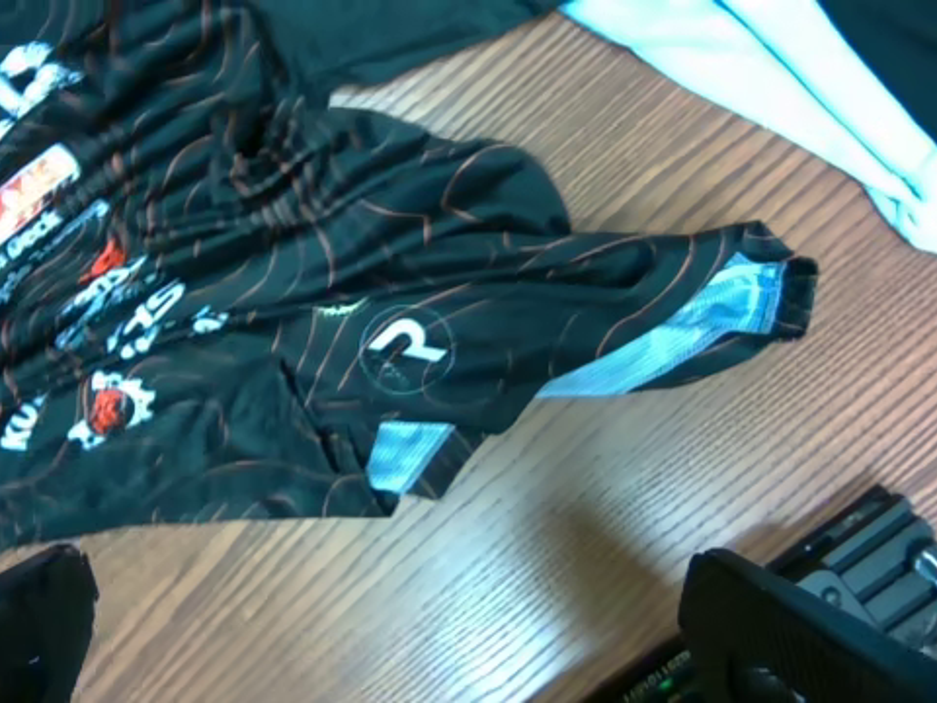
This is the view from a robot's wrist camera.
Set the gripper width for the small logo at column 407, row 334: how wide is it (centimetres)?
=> 4.3 cm
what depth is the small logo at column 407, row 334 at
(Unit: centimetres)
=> 30.8 cm
